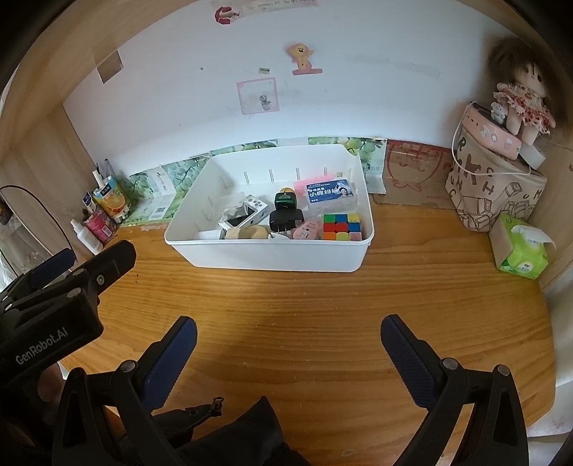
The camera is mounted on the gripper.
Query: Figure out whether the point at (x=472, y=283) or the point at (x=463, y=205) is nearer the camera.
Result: point at (x=472, y=283)
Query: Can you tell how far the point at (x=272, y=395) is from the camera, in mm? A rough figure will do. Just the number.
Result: 235
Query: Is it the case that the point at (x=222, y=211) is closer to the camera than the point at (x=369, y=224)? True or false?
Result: False
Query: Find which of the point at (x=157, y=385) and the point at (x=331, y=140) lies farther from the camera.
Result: point at (x=331, y=140)
